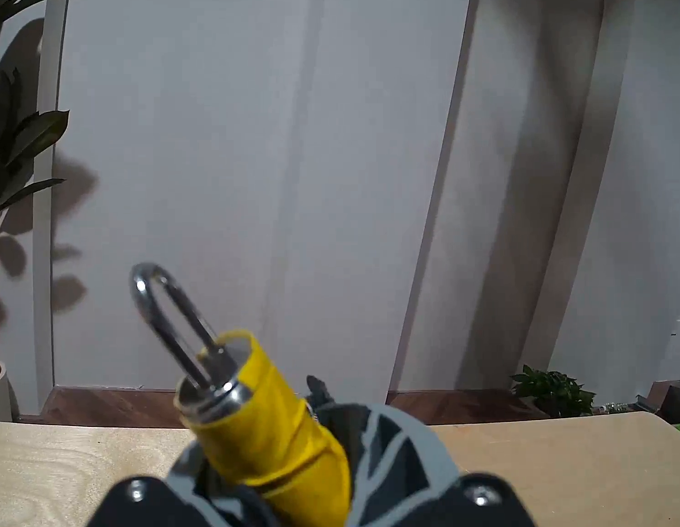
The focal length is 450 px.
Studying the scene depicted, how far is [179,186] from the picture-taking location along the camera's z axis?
1.523 m

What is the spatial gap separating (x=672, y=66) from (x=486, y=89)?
90.3 centimetres

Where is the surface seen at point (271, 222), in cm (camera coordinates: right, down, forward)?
(-25.3, -15.5, 164.3)

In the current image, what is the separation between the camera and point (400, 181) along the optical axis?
1.558 metres

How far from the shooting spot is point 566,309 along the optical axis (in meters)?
1.942

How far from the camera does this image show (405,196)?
62.17 inches

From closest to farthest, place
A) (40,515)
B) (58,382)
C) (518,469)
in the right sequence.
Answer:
1. (40,515)
2. (518,469)
3. (58,382)

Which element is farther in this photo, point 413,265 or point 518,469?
point 413,265

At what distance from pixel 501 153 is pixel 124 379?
1787 mm

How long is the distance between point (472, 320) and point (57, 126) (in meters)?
1.787

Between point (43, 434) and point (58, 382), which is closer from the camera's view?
point (43, 434)

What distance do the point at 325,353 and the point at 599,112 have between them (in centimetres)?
154.5

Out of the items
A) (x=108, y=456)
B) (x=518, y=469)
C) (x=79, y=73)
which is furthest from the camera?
(x=79, y=73)

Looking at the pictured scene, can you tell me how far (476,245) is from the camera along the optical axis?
195.1 centimetres

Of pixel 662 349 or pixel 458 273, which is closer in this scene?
pixel 458 273

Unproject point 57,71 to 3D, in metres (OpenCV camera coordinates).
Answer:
(-0.884, -0.612, 1.278)

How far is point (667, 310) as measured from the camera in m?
2.164

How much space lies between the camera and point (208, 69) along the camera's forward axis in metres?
1.448

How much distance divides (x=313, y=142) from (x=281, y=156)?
20.2 centimetres

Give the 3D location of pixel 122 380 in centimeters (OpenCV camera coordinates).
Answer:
(-84.6, 45.3, 164.7)

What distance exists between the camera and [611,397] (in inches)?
86.73

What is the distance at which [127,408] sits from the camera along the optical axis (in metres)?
1.547

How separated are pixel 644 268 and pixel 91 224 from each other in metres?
2.383
